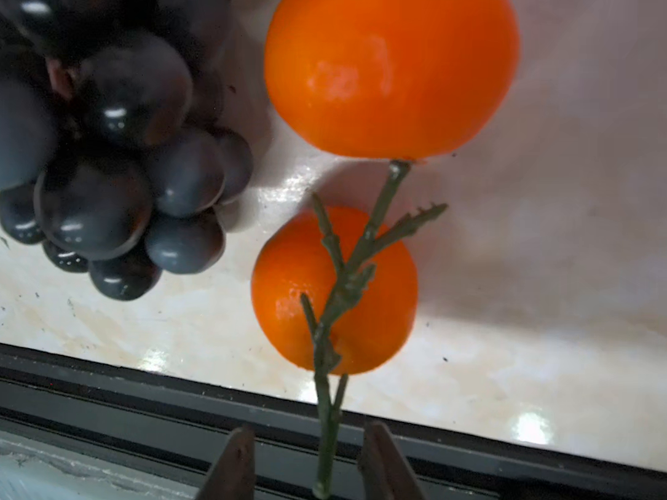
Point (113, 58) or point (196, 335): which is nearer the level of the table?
Point (196, 335).
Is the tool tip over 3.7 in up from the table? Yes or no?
No.
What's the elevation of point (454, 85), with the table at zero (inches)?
Approx. 1.4 in.
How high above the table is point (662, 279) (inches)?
Approx. 0.0 in.
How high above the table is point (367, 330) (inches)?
Approx. 1.2 in.
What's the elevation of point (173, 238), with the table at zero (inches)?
Approx. 1.4 in.
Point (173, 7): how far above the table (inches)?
Approx. 1.3 in.
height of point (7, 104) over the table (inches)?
Approx. 2.4 in.
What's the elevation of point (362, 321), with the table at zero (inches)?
Approx. 1.3 in.
